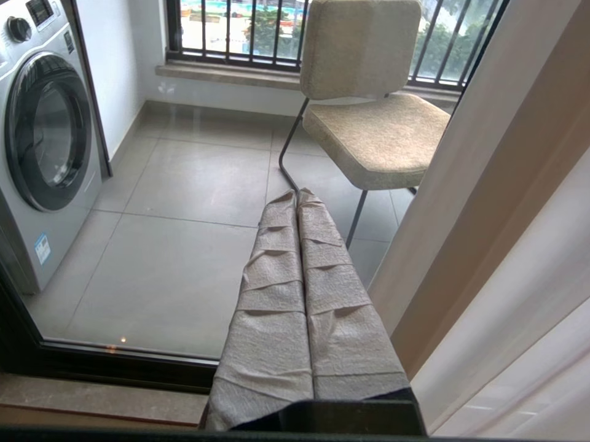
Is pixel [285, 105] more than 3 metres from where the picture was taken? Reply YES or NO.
NO
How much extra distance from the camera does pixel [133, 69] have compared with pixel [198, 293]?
0.41 metres
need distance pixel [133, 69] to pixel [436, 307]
1.66 metres
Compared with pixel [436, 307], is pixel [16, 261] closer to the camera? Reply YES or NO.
NO
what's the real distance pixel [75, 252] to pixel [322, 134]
0.96 metres
